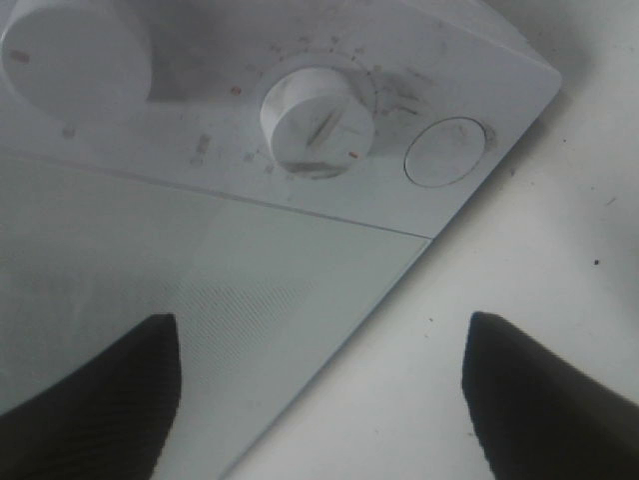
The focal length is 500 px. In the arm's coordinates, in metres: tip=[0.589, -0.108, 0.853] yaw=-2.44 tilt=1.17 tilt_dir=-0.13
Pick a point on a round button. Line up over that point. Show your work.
Round button: at (444, 154)
Going straight down, the gripper lands at: (601, 375)
Offset right in the image: about -0.019 m
Offset up in the image: about 0.087 m
Image right, in the arm's axes = (cos(yaw), sin(yaw)) = (cos(-2.44), sin(-2.44)) = (-0.764, -0.645)
Image up, in the arm's axes = (-sin(yaw), cos(yaw)) = (0.645, -0.764)
Move = offset right * image right + offset up * image up = -0.019 * (-0.764, -0.645) + 0.087 * (0.645, -0.764) = (0.071, -0.054) m
Target = tip + move = (0.589, -0.108) + (0.071, -0.054) = (0.660, -0.162) m
Length of the move = sqrt(0.071^2 + (-0.054)^2) = 0.089 m
Lined up before the move (within 0.02 m)? 0.089 >= 0.02, so no
